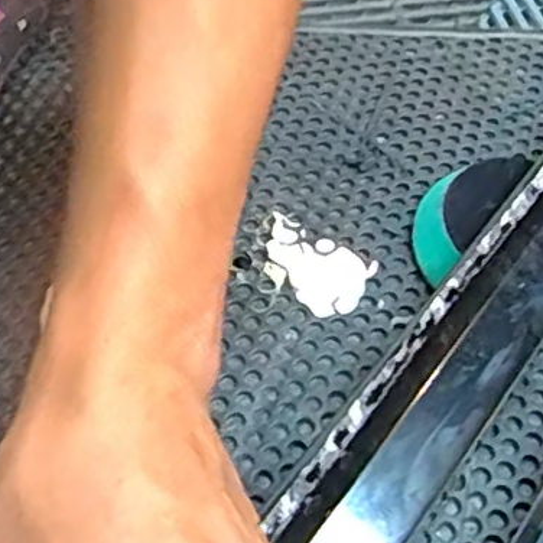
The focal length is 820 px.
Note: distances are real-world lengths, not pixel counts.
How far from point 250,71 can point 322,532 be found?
0.163 m

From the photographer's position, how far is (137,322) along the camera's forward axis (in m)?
0.246

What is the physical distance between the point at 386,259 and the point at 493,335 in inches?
2.94

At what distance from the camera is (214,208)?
0.264 metres

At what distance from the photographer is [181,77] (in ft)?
0.820

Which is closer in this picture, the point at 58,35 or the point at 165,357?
the point at 165,357

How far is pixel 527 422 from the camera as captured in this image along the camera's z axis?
0.338 meters

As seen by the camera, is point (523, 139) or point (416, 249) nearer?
point (416, 249)

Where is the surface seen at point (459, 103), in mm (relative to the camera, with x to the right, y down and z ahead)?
(107, -95, 460)

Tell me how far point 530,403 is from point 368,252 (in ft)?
0.348

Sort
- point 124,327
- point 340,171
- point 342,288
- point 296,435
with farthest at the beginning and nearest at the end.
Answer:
point 340,171
point 342,288
point 296,435
point 124,327

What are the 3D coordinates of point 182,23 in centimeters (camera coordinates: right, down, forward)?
(-2.6, -7.3, 24.8)

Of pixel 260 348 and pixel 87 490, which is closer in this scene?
pixel 87 490

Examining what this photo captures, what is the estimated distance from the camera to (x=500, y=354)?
33.5 centimetres

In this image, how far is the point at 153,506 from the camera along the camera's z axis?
21.9 centimetres

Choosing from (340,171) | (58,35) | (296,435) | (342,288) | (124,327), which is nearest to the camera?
(124,327)

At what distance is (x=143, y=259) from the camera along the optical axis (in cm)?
24.8

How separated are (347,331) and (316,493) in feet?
0.304

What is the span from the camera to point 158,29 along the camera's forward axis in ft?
0.808

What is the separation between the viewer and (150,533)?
0.213 meters

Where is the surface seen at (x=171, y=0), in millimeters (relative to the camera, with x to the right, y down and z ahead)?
(-29, -79, 246)

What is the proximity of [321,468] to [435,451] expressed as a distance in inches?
1.90

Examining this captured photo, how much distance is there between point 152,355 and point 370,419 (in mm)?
103
